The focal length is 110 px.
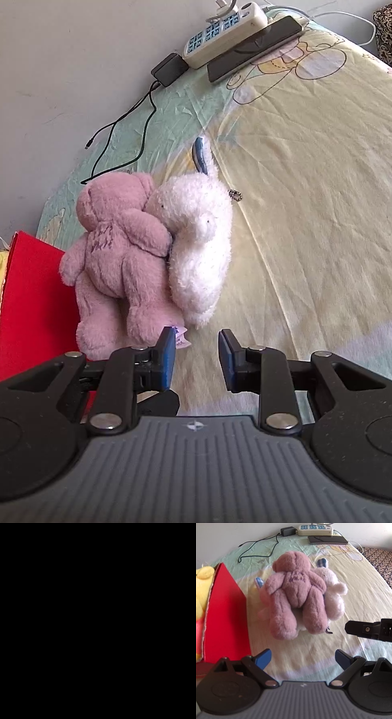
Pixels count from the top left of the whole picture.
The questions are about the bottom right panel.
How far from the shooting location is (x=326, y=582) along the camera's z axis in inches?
7.36

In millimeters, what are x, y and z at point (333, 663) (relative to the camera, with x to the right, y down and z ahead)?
(72, 79, 188)

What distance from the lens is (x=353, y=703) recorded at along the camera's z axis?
4.0cm

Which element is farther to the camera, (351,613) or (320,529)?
(320,529)

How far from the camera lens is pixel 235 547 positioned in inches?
17.95

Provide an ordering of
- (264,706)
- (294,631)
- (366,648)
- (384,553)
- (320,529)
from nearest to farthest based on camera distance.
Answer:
1. (264,706)
2. (294,631)
3. (366,648)
4. (320,529)
5. (384,553)

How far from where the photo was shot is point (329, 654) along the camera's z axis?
0.646 feet

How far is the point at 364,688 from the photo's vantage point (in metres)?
0.047

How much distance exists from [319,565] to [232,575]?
1.025ft

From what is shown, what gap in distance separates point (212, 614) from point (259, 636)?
12.1 centimetres

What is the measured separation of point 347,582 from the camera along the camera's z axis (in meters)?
0.264

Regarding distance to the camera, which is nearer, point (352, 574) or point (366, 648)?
point (366, 648)

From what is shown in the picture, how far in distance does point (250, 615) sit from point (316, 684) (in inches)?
9.44

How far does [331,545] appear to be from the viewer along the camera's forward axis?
35.3 cm

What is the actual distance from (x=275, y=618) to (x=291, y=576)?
7.0 cm

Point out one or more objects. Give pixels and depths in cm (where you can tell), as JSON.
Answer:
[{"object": "black cable", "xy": [259, 548]}, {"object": "bed sheet", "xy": [368, 595], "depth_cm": 23.8}, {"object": "pink teddy bear", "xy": [298, 593], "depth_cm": 16.0}, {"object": "power strip", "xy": [314, 529], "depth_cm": 38.1}, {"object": "dark phone", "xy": [327, 539], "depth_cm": 36.5}, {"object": "red box", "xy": [225, 616], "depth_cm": 16.3}]

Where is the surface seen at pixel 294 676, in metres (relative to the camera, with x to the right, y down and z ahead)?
(-0.002, 0.101, 0.189)

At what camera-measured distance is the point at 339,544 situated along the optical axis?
356mm
